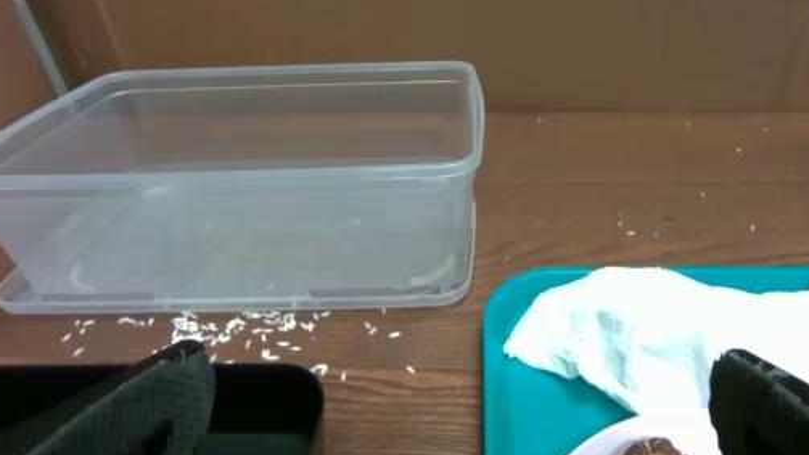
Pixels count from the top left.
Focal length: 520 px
Prompt: Say whether I should move up or down, in my camera's view, to point at the big teal serving tray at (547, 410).
A. up
B. down
Response: B.

Prompt: What tool-frame translation puts the tip on the white shallow bowl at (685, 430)?
A. 4 inches to the left / 5 inches down / 4 inches forward
B. 4 inches to the right / 5 inches down / 4 inches forward
C. 4 inches to the left / 5 inches up / 4 inches forward
D. 4 inches to the right / 5 inches up / 4 inches forward
Response: B.

Prompt: Report fingertip-to-white napkin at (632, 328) range.
A. 8 inches
B. 5 inches
Response: A.

Prompt: Does the big teal serving tray appear on the left or right relative to the tool tip?
A. left
B. right
Response: B.

Prompt: How far forward until the jaws are level with the big teal serving tray?
A. 7 inches
B. 5 inches
C. 10 inches
Response: B.

